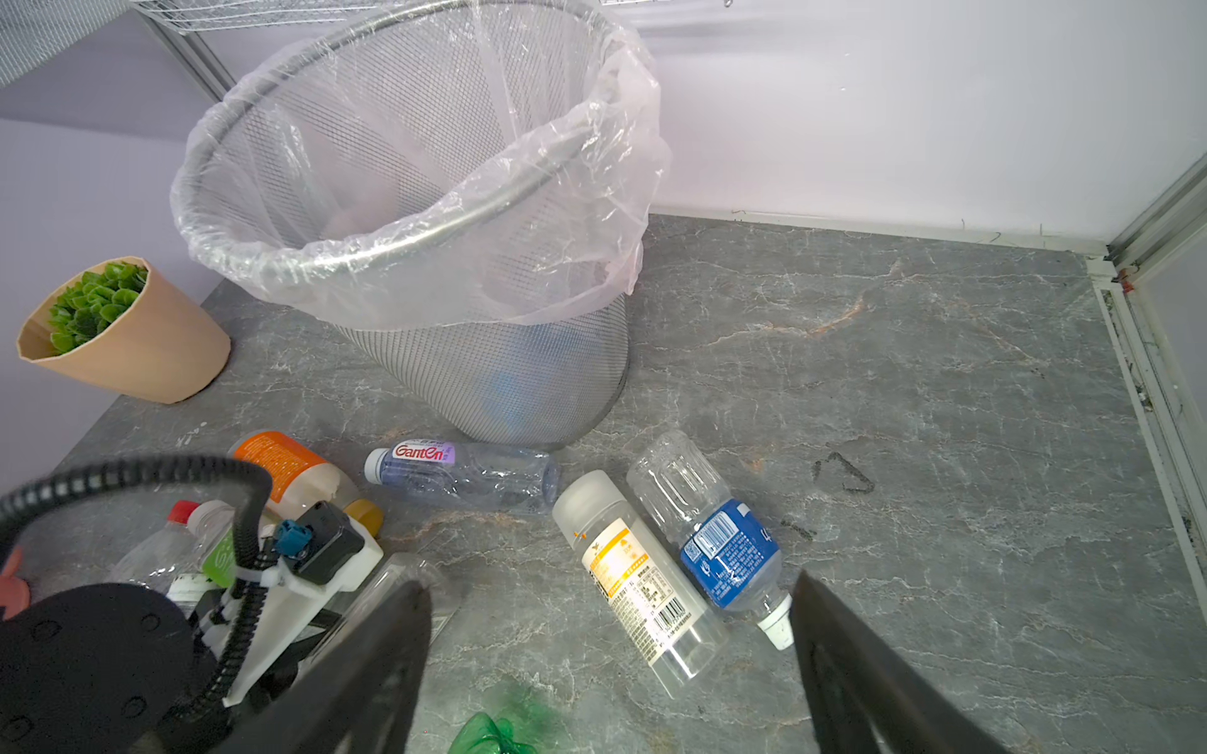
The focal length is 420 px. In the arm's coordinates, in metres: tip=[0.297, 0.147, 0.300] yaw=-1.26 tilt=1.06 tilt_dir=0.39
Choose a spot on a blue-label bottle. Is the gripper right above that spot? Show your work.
Blue-label bottle: at (729, 555)
Where the gripper would land: (657, 644)
Gap right in the image ~ 0.056 m
Gap up in the image ~ 0.049 m
Image right, in the arm's axes = (cos(yaw), sin(yaw)) = (cos(-1.26), sin(-1.26)) = (0.306, -0.952)
Image up, in the arm's axes = (-sin(yaw), cos(yaw)) = (0.952, 0.306)
Move = gap right * image right + gap up * image up = 0.056 * (0.306, -0.952) + 0.049 * (0.952, 0.306) = (0.064, -0.038) m
Target = tip + move = (0.297, 0.147) + (0.064, -0.038) = (0.361, 0.109) m
Distance to move = sqrt(0.064**2 + (-0.038)**2) = 0.074 m
Lined up (within 0.02 m)? 0.074 >= 0.02, so no
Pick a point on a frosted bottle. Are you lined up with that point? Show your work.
Frosted bottle: at (627, 573)
Where the gripper would land: (657, 644)
Gap right in the image ~ -0.019 m
Gap up in the image ~ 0.042 m
Image right, in the arm's axes = (cos(yaw), sin(yaw)) = (cos(-1.26), sin(-1.26)) = (0.306, -0.952)
Image up, in the arm's axes = (-sin(yaw), cos(yaw)) = (0.952, 0.306)
Move = gap right * image right + gap up * image up = -0.019 * (0.306, -0.952) + 0.042 * (0.952, 0.306) = (0.034, 0.031) m
Target = tip + move = (0.297, 0.147) + (0.034, 0.031) = (0.331, 0.178) m
Distance to move = sqrt(0.034**2 + 0.031**2) = 0.046 m
Lined up (within 0.02 m)? 0.046 >= 0.02, so no
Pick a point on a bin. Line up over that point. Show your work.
Bin: at (523, 379)
Where the gripper would land: (657, 644)
Gap right in the image ~ -0.082 m
Gap up in the image ~ 0.153 m
Image right, in the arm's axes = (cos(yaw), sin(yaw)) = (cos(-1.26), sin(-1.26)) = (0.306, -0.952)
Image up, in the arm's axes = (-sin(yaw), cos(yaw)) = (0.952, 0.306)
Move = gap right * image right + gap up * image up = -0.082 * (0.306, -0.952) + 0.153 * (0.952, 0.306) = (0.121, 0.125) m
Target = tip + move = (0.297, 0.147) + (0.121, 0.125) = (0.418, 0.272) m
Distance to move = sqrt(0.121**2 + 0.125**2) = 0.174 m
Lined up before moving (within 0.02 m)? 0.174 >= 0.02, so no
